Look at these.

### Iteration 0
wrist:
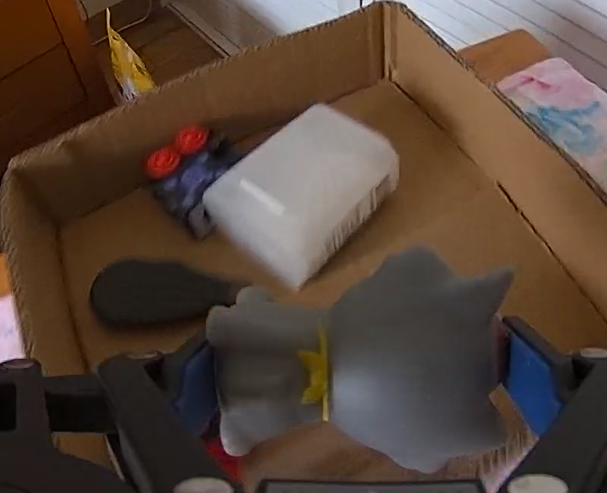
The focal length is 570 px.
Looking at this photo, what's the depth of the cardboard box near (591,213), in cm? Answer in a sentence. Looking through the camera, the cardboard box near (591,213) is about 22.8 centimeters away.

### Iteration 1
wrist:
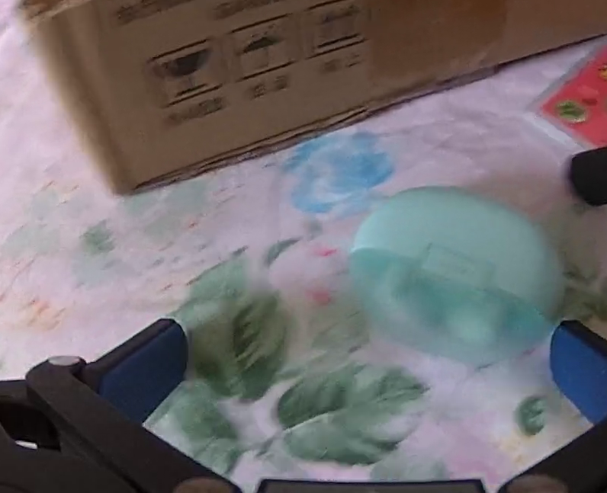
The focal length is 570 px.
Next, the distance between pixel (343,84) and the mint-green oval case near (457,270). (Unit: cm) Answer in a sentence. The distance separating pixel (343,84) and the mint-green oval case near (457,270) is roughly 8.1 centimeters.
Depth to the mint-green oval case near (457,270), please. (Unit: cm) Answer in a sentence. The mint-green oval case near (457,270) has a depth from the camera of 13.7 centimeters.
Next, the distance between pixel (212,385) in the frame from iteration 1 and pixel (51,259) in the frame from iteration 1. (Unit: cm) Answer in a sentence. The segment joining pixel (212,385) in the frame from iteration 1 and pixel (51,259) in the frame from iteration 1 has a length of 7.2 centimeters.
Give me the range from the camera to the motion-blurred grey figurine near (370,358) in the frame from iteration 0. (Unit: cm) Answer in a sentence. The motion-blurred grey figurine near (370,358) in the frame from iteration 0 sits 12.2 centimeters from the camera.
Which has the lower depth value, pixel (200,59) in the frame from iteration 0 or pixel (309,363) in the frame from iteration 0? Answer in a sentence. Between pixel (200,59) in the frame from iteration 0 and pixel (309,363) in the frame from iteration 0, the one that comes first in depth is pixel (309,363) in the frame from iteration 0.
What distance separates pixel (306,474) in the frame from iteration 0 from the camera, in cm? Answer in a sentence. Pixel (306,474) in the frame from iteration 0 is at a depth of 23.3 centimeters.
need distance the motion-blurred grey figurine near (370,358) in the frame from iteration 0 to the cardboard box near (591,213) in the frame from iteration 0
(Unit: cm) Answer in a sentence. The 3D distance between the motion-blurred grey figurine near (370,358) in the frame from iteration 0 and the cardboard box near (591,213) in the frame from iteration 0 comes to 15.9 centimeters.
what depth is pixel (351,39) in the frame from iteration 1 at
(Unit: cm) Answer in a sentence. The camera depth at pixel (351,39) in the frame from iteration 1 is 17.1 centimeters.
